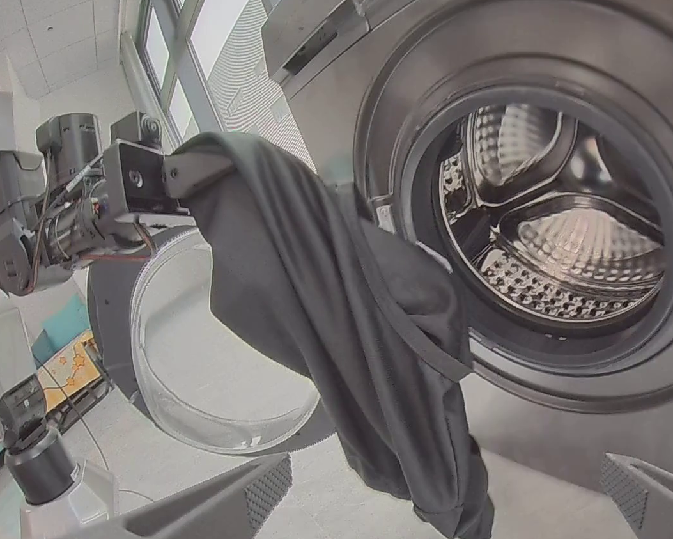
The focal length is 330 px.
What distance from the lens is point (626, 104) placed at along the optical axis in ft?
0.524

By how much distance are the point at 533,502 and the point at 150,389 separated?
631 millimetres

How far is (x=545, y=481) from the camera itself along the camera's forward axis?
1.463ft

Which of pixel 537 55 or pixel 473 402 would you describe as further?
pixel 473 402

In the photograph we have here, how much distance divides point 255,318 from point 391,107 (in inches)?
10.01

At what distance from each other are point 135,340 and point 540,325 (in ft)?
1.787

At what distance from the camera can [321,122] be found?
17.23 inches

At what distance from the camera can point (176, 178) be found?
0.787 feet

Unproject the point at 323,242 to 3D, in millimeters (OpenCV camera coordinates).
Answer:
(-9, -18, 224)

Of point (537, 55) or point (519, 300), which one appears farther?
point (519, 300)

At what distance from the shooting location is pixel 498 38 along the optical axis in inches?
8.30

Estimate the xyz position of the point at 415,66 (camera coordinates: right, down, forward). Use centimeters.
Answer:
(6.4, -19.6, 28.7)

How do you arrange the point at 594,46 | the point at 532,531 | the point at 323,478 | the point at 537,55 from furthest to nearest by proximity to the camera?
1. the point at 323,478
2. the point at 532,531
3. the point at 537,55
4. the point at 594,46

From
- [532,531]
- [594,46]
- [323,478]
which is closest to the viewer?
[594,46]

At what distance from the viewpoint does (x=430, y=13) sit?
0.238m

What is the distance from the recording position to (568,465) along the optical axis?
0.389 metres

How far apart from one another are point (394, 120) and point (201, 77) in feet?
8.770

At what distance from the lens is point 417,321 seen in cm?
21.5

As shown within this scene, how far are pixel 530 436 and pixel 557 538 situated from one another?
0.187m

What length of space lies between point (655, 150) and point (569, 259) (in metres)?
0.413

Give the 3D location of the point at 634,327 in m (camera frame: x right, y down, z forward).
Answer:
(0.299, 0.058, 0.246)

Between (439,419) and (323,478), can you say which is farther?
(323,478)

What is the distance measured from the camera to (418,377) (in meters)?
0.213
